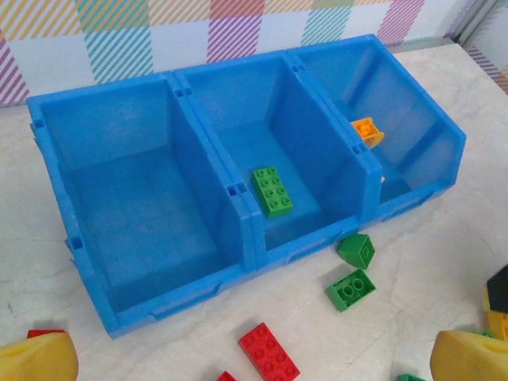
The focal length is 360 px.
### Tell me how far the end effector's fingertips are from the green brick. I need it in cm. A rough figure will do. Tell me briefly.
It's 37 cm.

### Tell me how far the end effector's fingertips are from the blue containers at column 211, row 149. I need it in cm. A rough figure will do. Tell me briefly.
It's 29 cm.

